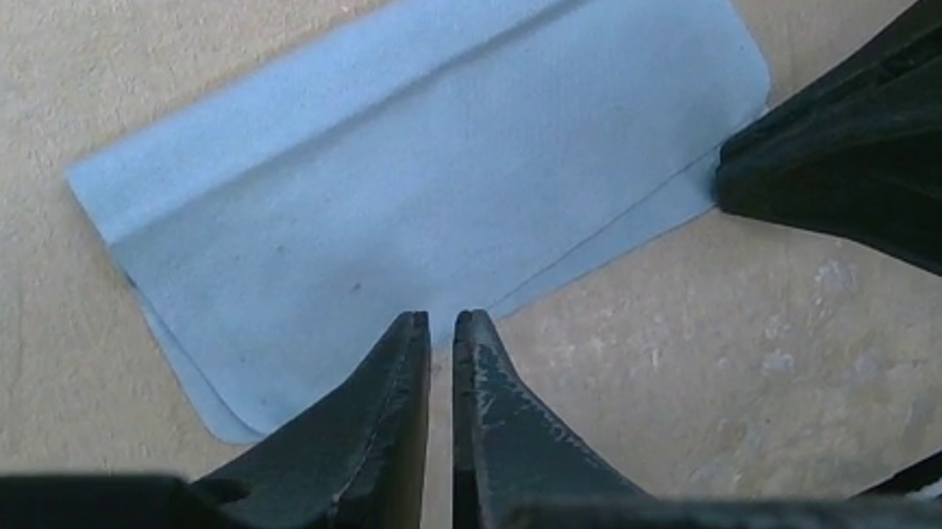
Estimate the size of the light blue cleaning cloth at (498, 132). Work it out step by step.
Physical size ~ 13.8 cm
Endpoints: (143, 310), (735, 14)
Apparent size = sqrt((735 - 143)**2 + (310 - 14)**2) = 662 px
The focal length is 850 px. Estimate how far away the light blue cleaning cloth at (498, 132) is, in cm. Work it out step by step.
Distance from the camera = focal length * physical size / apparent size = 850 * 13.8 / 662 = 17.7 cm
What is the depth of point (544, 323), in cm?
17.9
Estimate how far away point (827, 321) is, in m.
0.201
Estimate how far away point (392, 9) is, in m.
0.166
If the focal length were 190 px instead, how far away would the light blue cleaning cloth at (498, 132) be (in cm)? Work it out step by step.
Distance from the camera = focal length * physical size / apparent size = 190 * 13.8 / 662 = 4.0 cm
